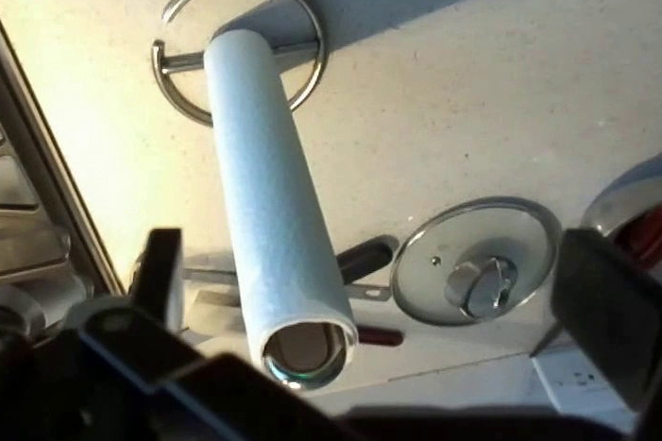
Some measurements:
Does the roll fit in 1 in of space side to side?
no
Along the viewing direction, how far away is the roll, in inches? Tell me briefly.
Looks like 12.5 in.
